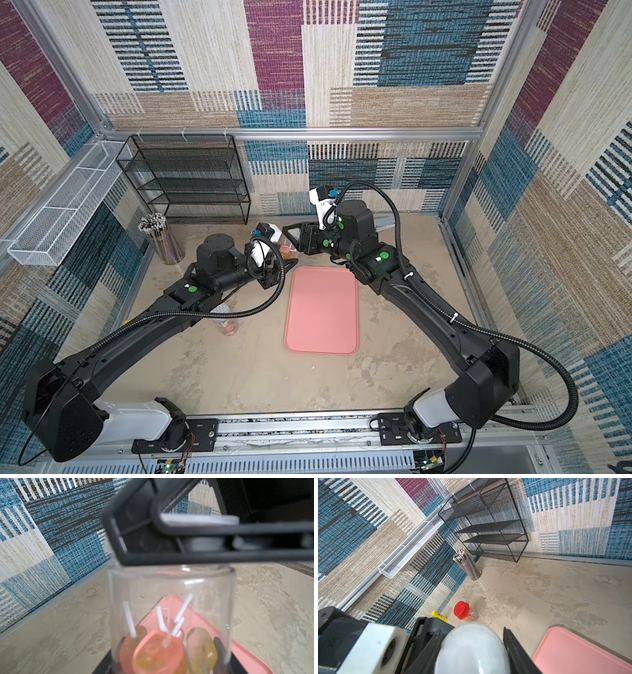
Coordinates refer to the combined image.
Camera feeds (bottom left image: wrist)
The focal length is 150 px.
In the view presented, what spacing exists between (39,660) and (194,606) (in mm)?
457

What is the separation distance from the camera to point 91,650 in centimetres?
38.9

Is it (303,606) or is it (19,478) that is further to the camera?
(303,606)

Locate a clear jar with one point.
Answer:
(170, 593)

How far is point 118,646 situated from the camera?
0.235ft

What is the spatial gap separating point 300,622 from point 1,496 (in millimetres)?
760

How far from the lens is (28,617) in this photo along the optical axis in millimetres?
477

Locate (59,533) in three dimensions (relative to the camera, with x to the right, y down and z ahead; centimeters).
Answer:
(-27.7, -11.9, 45.6)

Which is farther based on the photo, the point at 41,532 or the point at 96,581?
the point at 96,581

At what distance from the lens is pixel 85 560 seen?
1.819ft

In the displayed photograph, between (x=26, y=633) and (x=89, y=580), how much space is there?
0.191 meters

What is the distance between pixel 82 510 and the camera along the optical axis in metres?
0.467

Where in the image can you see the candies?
(156, 654)

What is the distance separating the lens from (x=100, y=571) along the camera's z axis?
1.844 ft

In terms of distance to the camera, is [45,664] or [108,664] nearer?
[108,664]

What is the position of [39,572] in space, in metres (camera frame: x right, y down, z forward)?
(-0.330, -0.013, 0.465)

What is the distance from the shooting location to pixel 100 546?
572 mm

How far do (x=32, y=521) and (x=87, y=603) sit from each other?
9.55 inches

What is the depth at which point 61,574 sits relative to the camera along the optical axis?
51.6 cm
